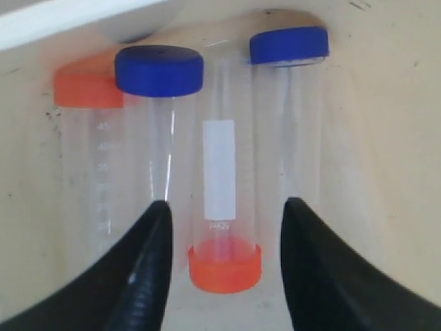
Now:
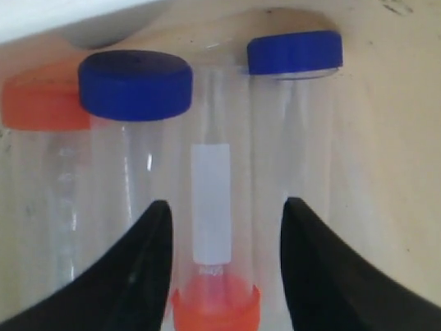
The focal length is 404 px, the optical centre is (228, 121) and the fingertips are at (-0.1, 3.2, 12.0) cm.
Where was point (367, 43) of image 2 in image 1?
[347, 36]
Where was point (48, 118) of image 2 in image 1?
[91, 98]
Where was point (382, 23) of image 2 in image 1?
[351, 17]
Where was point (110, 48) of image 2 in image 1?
[140, 43]
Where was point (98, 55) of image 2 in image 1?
[130, 48]
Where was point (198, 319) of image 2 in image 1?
[209, 268]
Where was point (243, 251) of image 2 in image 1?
[247, 215]
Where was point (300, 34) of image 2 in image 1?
[292, 30]
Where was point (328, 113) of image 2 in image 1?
[319, 97]
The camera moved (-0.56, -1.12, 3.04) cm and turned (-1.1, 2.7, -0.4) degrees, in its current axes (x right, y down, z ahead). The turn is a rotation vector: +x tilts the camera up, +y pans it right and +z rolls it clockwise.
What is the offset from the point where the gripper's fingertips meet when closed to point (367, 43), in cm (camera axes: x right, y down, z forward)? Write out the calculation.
Same point in image 1: (347, 36)
Lens distortion: small
Corrected for the turn = (347, 36) rotated by (1.1, -2.7, 0.4) degrees = (328, 30)
Disparity in x = 328 - 367 = -39 px
Pixels from centre = 328 - 228 = 100 px
Depth = (focal length * move right - pixels from centre * move ahead) / disparity = (404 * (-0.56) - 100 * 3.04) / (-39) = (-226.24 - 304) / (-39) = -530.24 / (-39) = 13.6 cm
Right of the camera = (x - centre x) * depth / focal length = (367 - 228) * 13.6 / 404 = 4.7 cm
Down from the camera = (y - centre y) * depth / focal length = (43 - 121) * 13.6 / 404 = -2.6 cm
Offset = (right, down, depth) - fingertips = (4.7, -2.6, 13.6) - (-0.1, 3.2, 12.0) = (4.8, -5.8, 1.6) cm
Between the fingers? no
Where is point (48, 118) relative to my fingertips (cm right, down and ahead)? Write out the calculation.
Same point in image 1: (91, 98)
Lens distortion: small
Corrected for the turn = (91, 98) rotated by (1.1, -2.7, 0.4) degrees = (69, 89)
Disparity in y = 89 - 118 = -29 px
Pixels from centre = 89 - 121 = -32 px
Depth = (focal length * move down - pixels from centre * move ahead) / disparity = (404 * (-1.12) - (-32) * 3.04) / (-29) = (-452.48 - (-97.28)) / (-29) = -355.2 / (-29) = 12.2 cm
Right of the camera = (x - centre x) * depth / focal length = (48 - 228) * 12.2 / 404 = -5.4 cm
Down from the camera = (y - centre y) * depth / focal length = (118 - 121) * 12.2 / 404 = -0.1 cm
Offset = (right, down, depth) - fingertips = (-5.4, -0.1, 12.2) - (-0.1, 3.2, 12.0) = (-5.3, -3.3, 0.2) cm
Between the fingers? no
